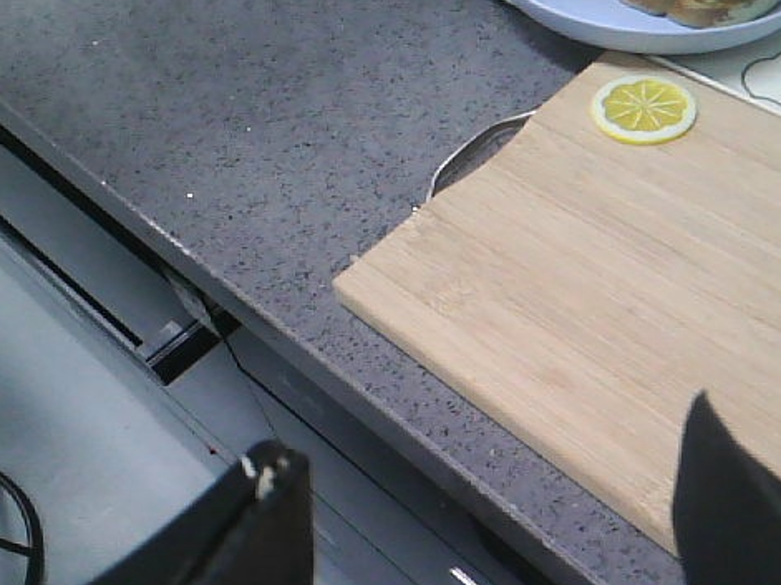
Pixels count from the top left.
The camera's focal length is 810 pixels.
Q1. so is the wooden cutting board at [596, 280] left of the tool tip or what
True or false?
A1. False

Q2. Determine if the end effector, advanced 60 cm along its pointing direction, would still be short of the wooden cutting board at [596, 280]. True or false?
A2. False

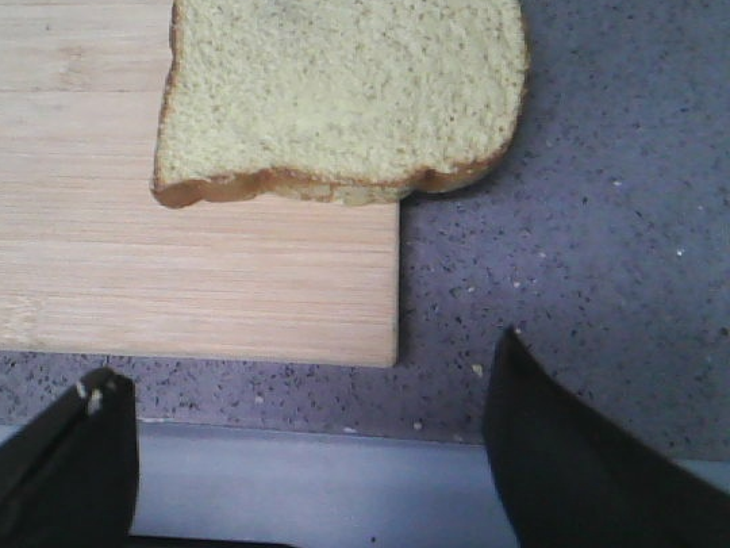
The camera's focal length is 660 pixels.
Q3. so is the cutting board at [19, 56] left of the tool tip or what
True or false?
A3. True

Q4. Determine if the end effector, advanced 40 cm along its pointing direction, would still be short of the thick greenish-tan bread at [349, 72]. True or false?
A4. False

